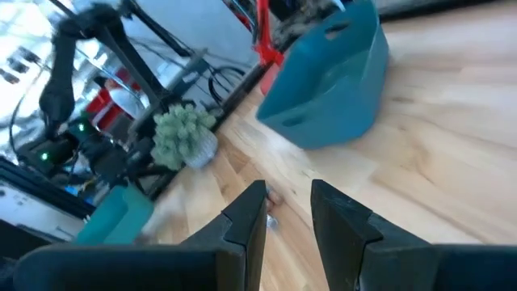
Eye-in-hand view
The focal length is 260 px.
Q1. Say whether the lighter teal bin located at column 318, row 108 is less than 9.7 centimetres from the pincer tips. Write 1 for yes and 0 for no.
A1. 0

